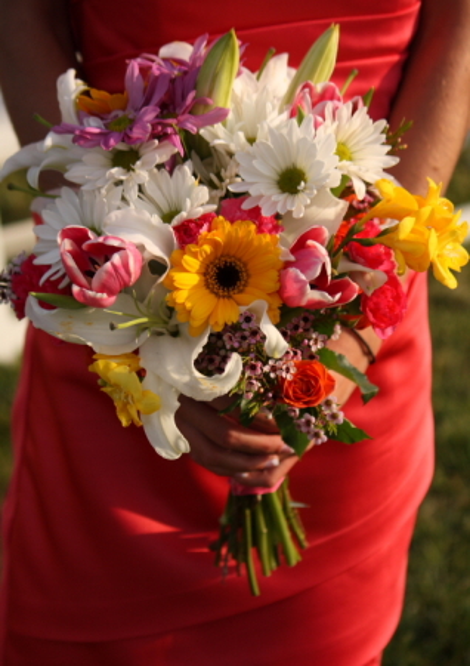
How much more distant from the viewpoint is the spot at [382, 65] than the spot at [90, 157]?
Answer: around 23.9 cm
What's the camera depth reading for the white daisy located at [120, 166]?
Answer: around 86.6 cm
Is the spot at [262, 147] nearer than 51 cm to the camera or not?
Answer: no
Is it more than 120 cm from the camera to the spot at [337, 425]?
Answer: no
